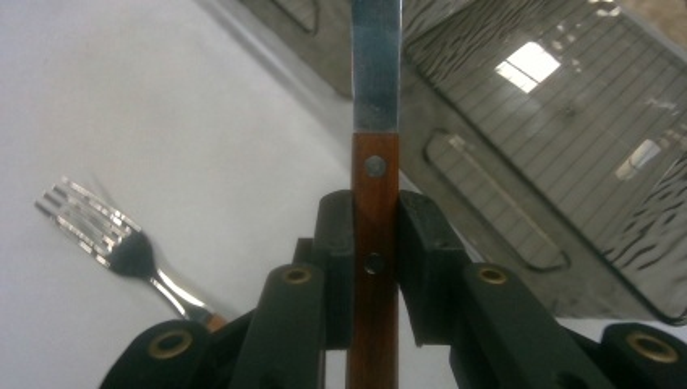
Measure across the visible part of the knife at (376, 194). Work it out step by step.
Real span ≈ 1.1 cm
Edge pixels: (353, 194), (397, 194)
Span in pixels = 397 - 353 = 44 px
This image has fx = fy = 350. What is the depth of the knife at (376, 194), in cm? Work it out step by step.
Distance from the camera = focal length * real span / span in pixels = 350 * 1.1 / 44 = 8.8 cm
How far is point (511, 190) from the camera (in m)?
0.158
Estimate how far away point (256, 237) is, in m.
0.198
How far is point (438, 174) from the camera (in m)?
0.186
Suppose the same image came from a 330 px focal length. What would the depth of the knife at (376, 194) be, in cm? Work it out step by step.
Distance from the camera = focal length * real span / span in pixels = 330 * 1.1 / 44 = 8.3 cm
